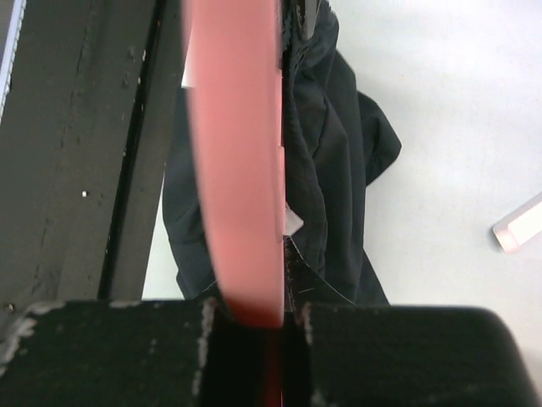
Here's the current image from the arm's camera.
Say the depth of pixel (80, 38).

About 0.333 meters.

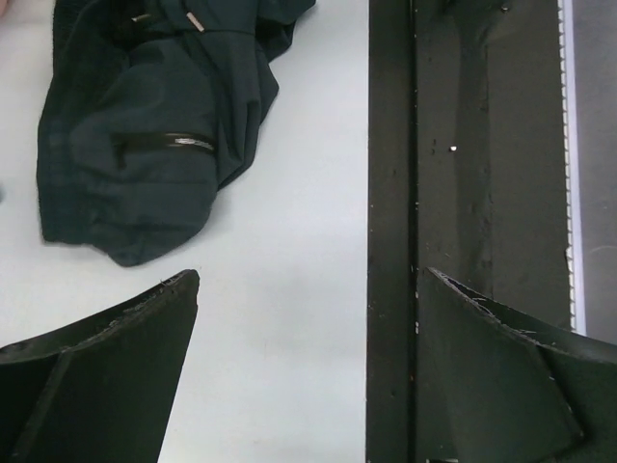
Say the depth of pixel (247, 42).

About 0.309 meters.

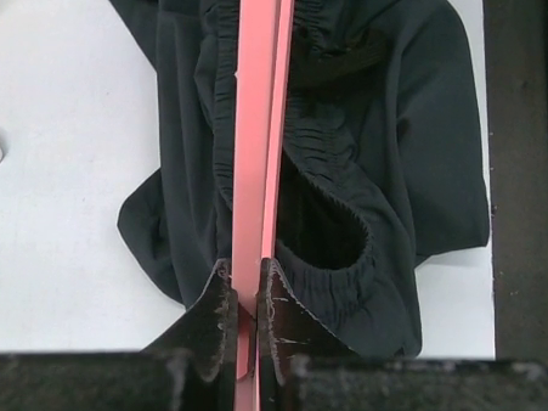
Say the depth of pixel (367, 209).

About 0.269 meters.

